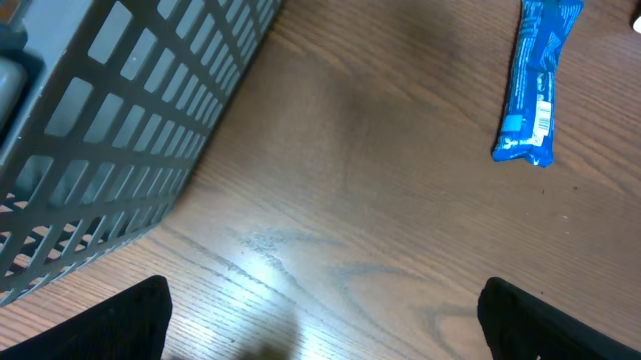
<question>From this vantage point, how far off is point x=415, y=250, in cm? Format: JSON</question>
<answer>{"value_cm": 37.2}</answer>
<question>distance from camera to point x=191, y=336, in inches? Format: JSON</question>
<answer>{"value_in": 14.5}</answer>
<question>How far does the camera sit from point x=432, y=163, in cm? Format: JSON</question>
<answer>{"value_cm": 37.6}</answer>
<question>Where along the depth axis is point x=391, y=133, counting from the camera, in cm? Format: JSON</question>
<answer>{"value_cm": 37.7}</answer>
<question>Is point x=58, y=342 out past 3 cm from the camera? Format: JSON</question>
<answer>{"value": true}</answer>
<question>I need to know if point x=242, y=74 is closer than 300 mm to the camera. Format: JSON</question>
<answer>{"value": false}</answer>
